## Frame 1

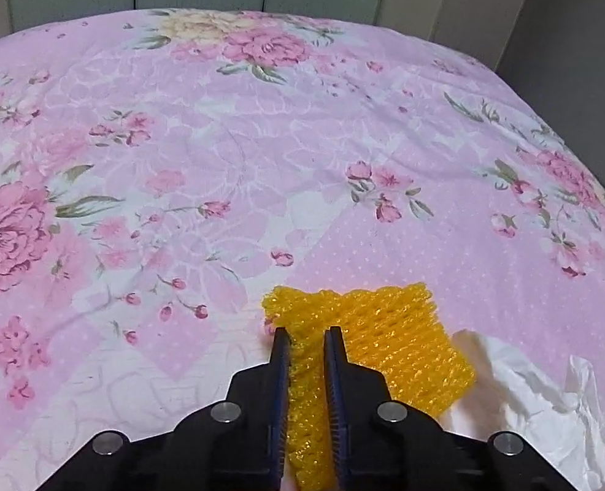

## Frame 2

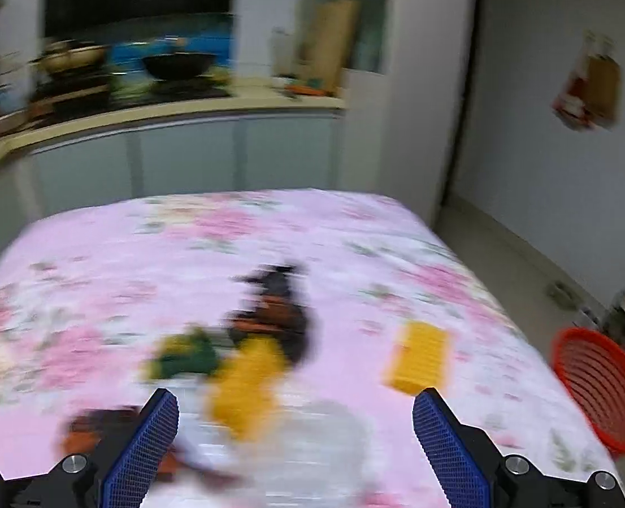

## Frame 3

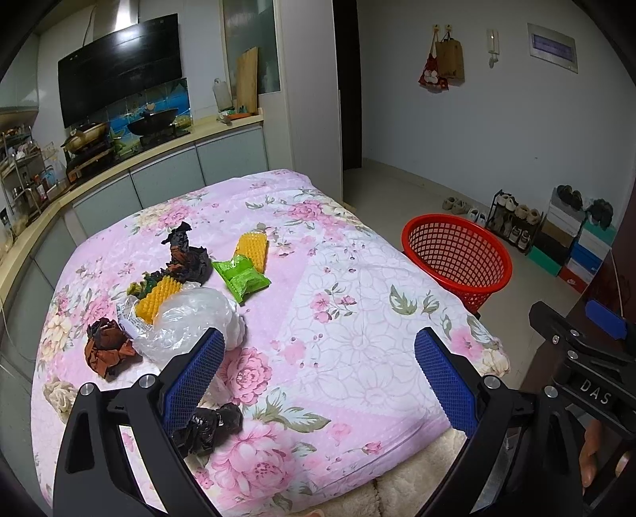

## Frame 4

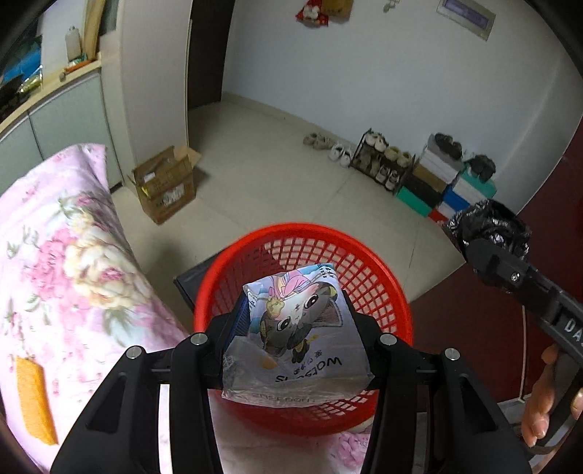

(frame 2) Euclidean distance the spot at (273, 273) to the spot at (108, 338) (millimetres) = 171
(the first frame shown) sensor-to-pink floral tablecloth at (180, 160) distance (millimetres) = 198
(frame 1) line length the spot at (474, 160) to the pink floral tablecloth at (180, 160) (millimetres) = 200
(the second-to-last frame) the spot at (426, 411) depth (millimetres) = 172
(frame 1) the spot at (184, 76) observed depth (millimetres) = 258
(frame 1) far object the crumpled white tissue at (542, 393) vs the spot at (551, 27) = spot at (551, 27)
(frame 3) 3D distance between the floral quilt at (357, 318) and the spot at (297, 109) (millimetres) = 1062
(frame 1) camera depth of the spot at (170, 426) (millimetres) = 113
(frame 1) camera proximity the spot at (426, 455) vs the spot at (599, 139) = spot at (426, 455)
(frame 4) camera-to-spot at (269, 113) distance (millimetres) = 1854
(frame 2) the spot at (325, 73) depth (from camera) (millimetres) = 1225
